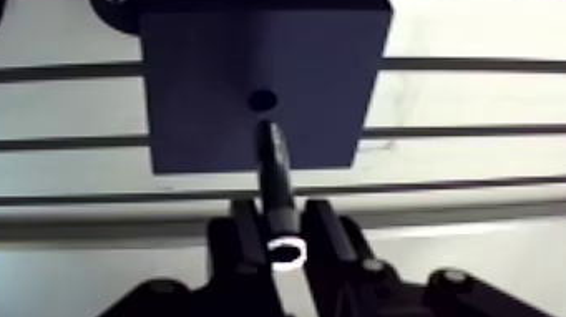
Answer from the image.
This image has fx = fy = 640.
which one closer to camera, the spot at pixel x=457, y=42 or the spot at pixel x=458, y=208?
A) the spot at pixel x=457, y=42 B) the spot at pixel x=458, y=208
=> A) the spot at pixel x=457, y=42
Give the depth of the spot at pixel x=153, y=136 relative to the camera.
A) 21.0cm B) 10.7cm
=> A) 21.0cm
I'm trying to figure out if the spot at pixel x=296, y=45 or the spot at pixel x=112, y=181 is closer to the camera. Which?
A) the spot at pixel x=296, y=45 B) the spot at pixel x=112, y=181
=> A) the spot at pixel x=296, y=45
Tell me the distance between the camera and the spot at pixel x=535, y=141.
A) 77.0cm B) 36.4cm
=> B) 36.4cm
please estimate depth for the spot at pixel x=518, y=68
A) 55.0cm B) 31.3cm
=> B) 31.3cm
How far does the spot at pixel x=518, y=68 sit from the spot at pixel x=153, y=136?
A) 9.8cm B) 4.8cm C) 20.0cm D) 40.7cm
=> C) 20.0cm
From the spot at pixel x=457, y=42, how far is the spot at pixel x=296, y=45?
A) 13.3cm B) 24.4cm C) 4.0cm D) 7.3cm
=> A) 13.3cm
